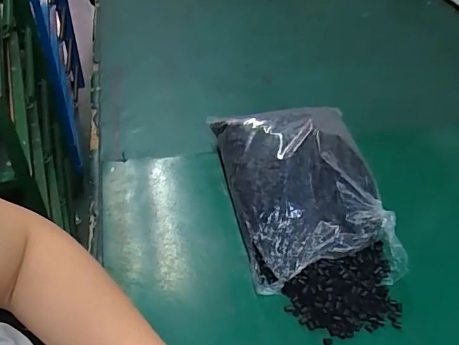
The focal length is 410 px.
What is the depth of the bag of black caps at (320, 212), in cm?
53.8
